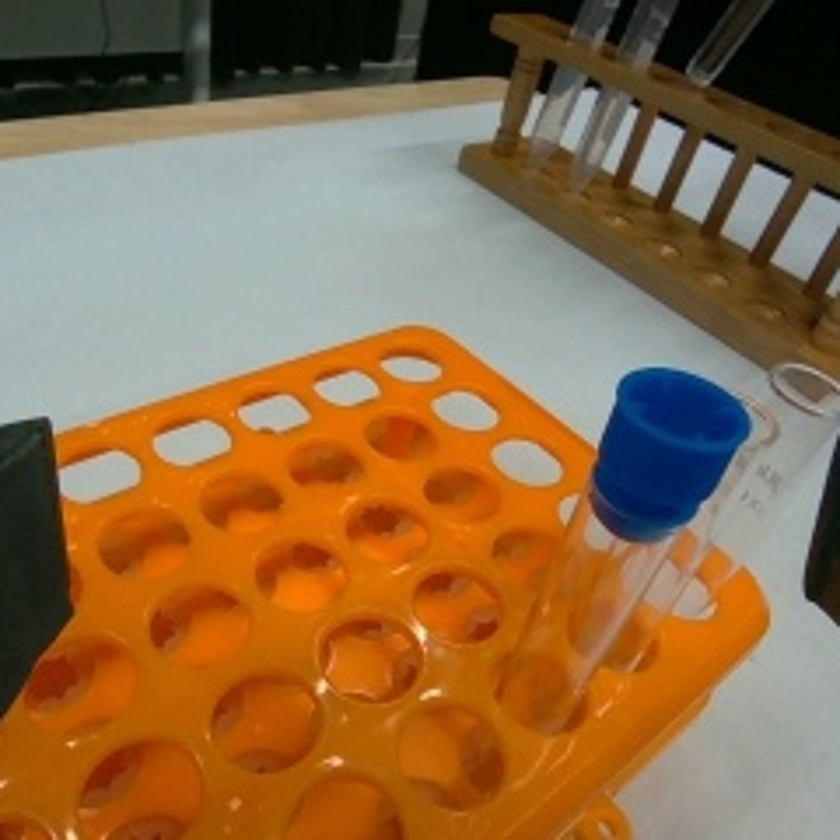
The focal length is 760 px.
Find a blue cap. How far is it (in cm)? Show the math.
Pixel: (638, 488)
Opposite edges: (611, 527), (703, 378)
Size in pixels = sqrt((703 - 611)^2 + (527 - 378)^2) = 175 px
Actual size: about 2.3 cm
Depth = focal length * actual size / size in pixels = 760 * 2.3 / 175 = 10.0 cm
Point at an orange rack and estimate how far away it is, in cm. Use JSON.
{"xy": [320, 509], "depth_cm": 16.6}
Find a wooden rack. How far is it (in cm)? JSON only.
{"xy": [775, 313], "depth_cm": 34.4}
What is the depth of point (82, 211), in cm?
34.8
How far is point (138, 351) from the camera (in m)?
0.277
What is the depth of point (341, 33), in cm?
252.3
